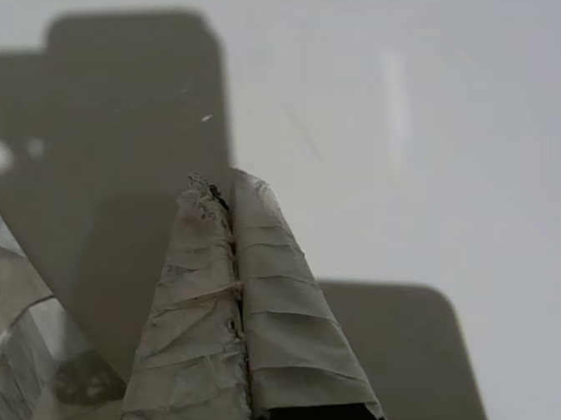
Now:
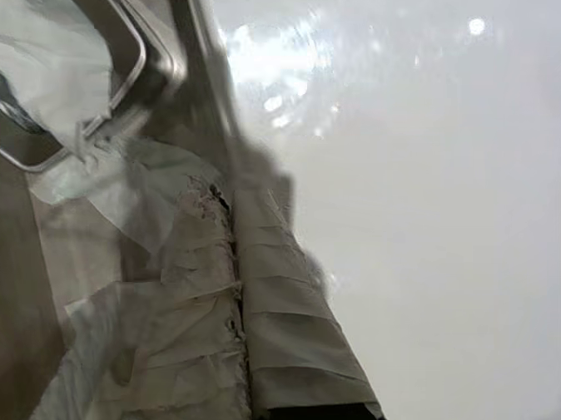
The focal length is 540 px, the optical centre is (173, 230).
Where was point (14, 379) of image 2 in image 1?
out of view
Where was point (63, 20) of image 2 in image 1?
out of view
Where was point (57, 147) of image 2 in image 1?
out of view
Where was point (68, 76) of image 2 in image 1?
out of view
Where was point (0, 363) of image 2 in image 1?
out of view
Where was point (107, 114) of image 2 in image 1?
out of view
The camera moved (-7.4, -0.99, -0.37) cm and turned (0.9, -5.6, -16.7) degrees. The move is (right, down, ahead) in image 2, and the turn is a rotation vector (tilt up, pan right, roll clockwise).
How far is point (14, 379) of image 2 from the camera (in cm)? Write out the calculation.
Match in image 1: out of view, so can't triangulate
Depth ≈ 69.2 cm
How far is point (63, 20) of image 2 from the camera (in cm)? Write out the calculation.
Match in image 1: out of view, so can't triangulate
Depth ≈ 48.1 cm
